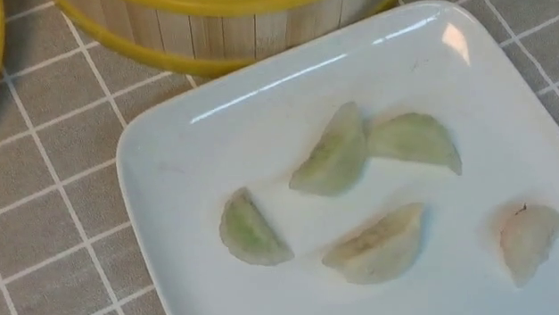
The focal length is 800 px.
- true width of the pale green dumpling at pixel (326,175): 0.029 m
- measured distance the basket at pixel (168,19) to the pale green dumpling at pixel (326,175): 0.120 m
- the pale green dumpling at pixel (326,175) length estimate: 0.048 m
